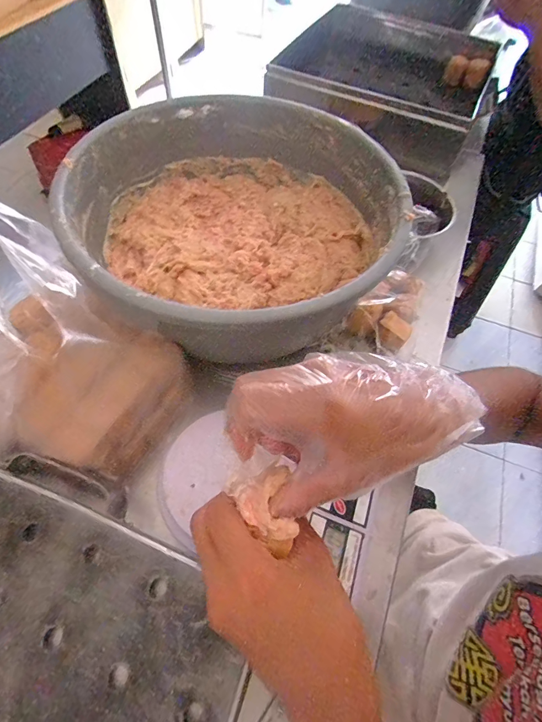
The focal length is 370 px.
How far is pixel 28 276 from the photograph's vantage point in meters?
0.252

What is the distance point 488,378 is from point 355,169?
308mm

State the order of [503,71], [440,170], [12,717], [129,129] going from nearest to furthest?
[12,717]
[129,129]
[440,170]
[503,71]

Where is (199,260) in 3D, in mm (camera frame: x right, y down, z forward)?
(-84, -118, 437)

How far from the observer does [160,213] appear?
0.492m

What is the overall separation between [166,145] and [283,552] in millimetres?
515

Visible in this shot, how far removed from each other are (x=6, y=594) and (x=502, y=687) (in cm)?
42.4

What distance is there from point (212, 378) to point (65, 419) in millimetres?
163

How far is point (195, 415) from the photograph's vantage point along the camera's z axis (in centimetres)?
43.6

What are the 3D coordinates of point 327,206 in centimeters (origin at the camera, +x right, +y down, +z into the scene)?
(7.9, -21.5, 51.5)

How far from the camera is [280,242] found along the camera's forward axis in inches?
19.56

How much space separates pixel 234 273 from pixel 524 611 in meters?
0.409

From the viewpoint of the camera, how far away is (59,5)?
122.4 centimetres

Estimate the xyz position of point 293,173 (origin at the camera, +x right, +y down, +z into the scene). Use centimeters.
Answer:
(3.4, -27.5, 54.3)

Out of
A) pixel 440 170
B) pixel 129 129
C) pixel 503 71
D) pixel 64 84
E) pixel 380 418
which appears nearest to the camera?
pixel 380 418

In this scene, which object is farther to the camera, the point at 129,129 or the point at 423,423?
the point at 129,129

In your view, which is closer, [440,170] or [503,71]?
[440,170]

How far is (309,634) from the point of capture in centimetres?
21.5

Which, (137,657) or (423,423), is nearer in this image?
(423,423)

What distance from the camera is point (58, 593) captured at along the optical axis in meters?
0.327

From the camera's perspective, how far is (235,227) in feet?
1.630

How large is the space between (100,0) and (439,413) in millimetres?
1807

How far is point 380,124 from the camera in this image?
0.744 m
